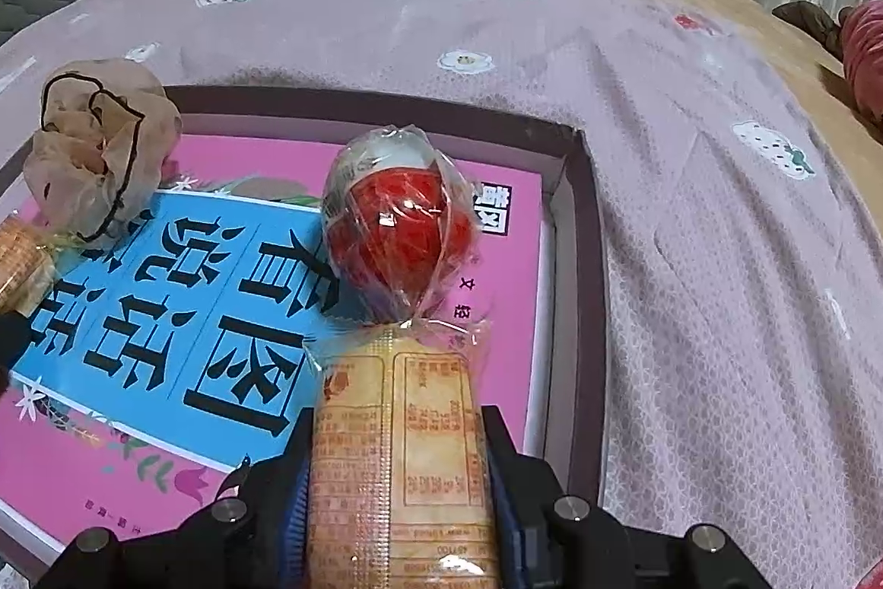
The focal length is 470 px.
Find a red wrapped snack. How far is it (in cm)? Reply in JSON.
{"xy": [396, 232], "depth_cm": 13.1}
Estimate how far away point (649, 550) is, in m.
0.066
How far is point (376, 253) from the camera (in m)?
0.134
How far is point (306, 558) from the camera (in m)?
0.080
